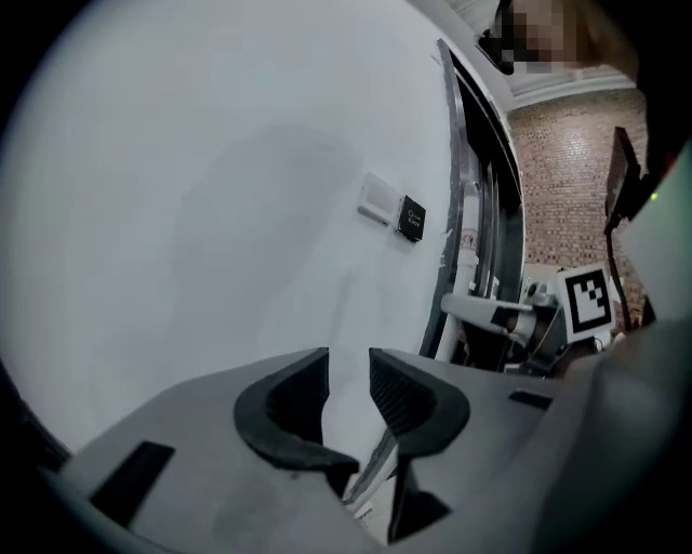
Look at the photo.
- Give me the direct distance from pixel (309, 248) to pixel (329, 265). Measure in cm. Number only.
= 4.5
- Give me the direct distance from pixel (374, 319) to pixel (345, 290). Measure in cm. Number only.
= 10.1
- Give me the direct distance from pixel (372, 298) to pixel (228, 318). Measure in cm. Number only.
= 26.1
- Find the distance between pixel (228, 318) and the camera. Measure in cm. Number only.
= 20.7
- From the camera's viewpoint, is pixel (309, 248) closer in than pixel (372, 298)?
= Yes.
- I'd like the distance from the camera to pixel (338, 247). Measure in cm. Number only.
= 28.4
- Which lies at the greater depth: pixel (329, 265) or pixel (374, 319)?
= pixel (374, 319)
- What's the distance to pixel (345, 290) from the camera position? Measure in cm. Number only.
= 29.9
